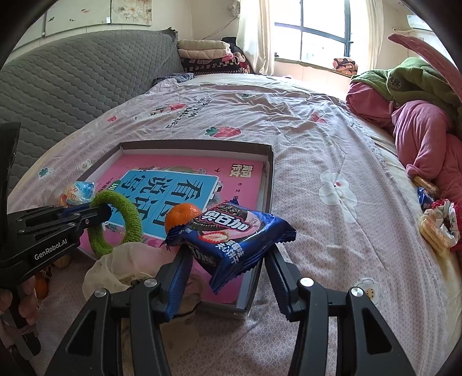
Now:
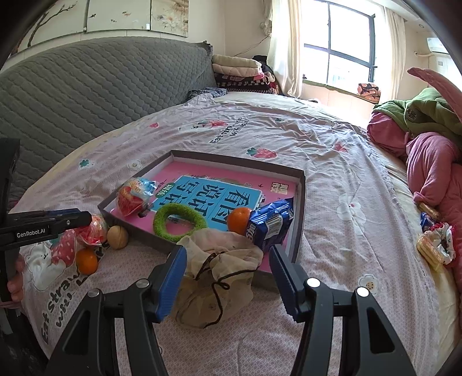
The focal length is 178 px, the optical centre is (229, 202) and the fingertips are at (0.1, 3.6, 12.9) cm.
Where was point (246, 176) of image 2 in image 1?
[201, 160]
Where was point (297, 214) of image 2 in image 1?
[263, 203]
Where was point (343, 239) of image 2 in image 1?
[330, 232]
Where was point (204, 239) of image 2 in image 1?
[123, 261]
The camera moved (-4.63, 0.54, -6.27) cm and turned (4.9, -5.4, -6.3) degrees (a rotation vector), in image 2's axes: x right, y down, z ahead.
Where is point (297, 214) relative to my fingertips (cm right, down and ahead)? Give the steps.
In image 1: (263, 203)
Lens distortion: too large to triangulate
Depth: about 25.1 cm
Right of the camera: about 10.1 cm
Down from the camera: about 1.8 cm
Offset = (right, down, depth) - fingertips = (10.1, 1.8, 25.1) - (0.1, 3.6, 12.9) = (10.0, -1.8, 12.2) cm
If I closed now, would that point be between the fingertips? no
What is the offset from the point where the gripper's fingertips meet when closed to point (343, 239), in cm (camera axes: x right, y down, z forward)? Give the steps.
In image 1: (330, 232)
Lens distortion: too large to triangulate
Depth: about 22.0 cm
Right of the camera: about 16.9 cm
Down from the camera: about 5.5 cm
Offset = (right, down, depth) - fingertips = (16.9, 5.5, 22.0) - (0.1, 3.6, 12.9) = (16.8, 1.9, 9.1) cm
If I closed now, would that point be between the fingertips? no
